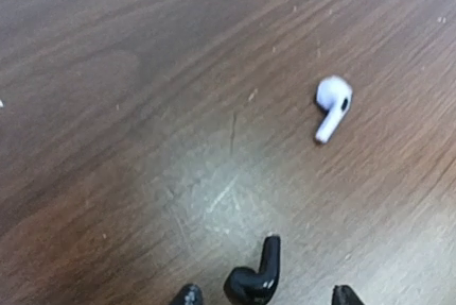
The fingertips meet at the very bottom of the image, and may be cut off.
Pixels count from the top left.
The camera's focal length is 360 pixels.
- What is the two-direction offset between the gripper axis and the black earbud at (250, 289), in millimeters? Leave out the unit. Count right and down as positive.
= [-6, 25]
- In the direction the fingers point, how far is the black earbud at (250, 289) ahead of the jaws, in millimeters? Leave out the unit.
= 24
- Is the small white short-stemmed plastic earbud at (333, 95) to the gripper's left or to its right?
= right
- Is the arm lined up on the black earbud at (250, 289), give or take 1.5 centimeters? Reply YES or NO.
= NO
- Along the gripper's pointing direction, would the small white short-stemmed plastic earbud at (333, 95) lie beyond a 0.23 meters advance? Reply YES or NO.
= NO
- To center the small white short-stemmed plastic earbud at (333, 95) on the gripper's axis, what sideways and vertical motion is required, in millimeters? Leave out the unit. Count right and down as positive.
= [32, -27]
